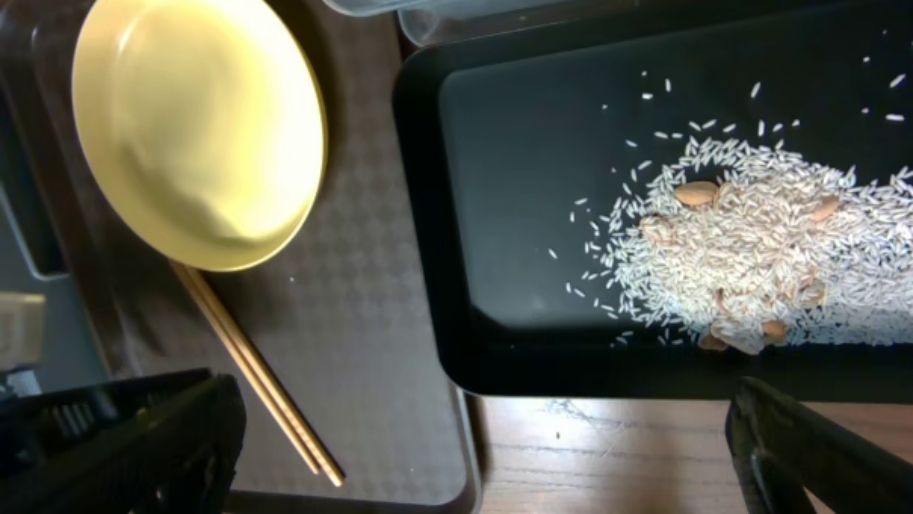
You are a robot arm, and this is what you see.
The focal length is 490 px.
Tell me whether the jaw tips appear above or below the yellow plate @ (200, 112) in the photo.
Below.
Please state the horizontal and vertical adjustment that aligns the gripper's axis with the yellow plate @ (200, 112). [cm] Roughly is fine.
18 centimetres to the left, 2 centimetres up.
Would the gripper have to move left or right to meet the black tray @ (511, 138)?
Right.
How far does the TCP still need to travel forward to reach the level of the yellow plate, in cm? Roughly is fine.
Roughly 25 centimetres.
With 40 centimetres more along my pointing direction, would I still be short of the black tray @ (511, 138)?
No.
